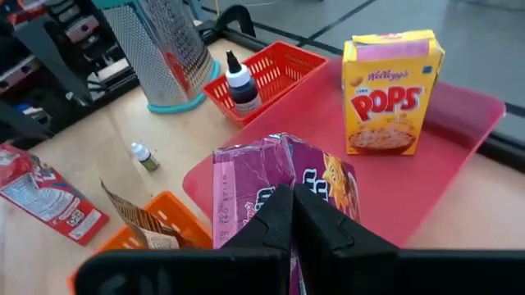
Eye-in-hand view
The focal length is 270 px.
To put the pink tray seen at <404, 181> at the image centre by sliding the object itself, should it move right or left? Left.
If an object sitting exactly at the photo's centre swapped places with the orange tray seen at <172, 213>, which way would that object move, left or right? Left.
